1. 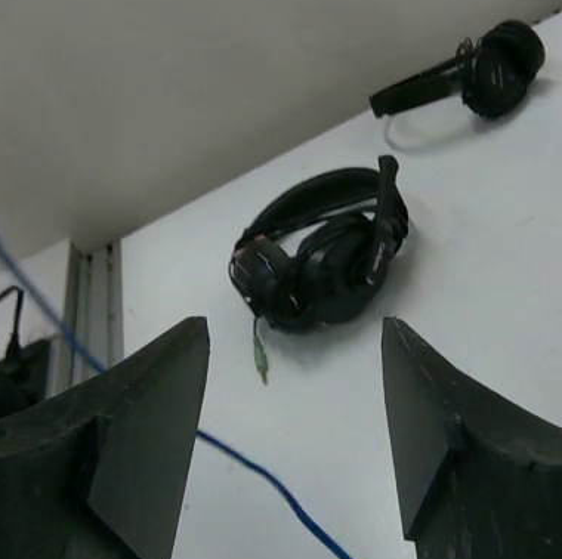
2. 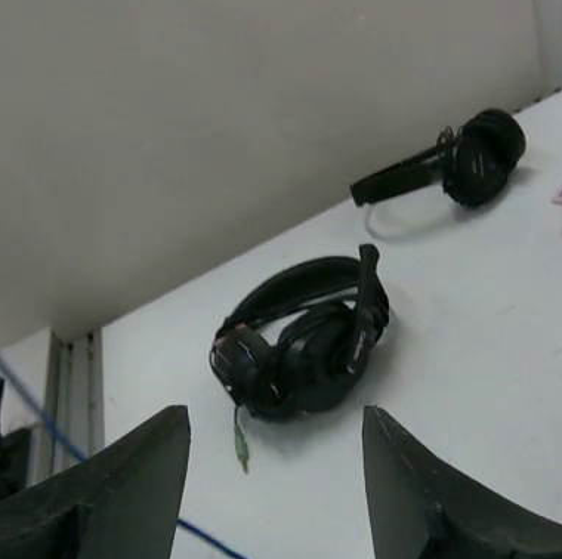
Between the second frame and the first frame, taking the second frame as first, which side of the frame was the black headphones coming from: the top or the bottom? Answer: the bottom
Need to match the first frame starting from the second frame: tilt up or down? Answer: down
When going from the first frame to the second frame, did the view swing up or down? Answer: up
